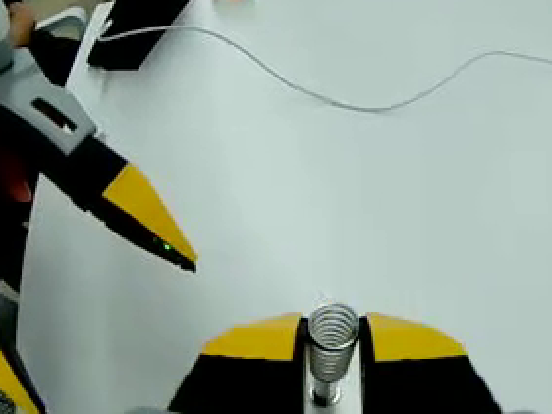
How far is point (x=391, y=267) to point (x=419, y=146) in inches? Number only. 4.8
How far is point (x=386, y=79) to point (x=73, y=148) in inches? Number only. 12.5
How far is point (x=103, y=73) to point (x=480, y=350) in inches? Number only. 17.6
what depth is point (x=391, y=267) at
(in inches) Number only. 10.1
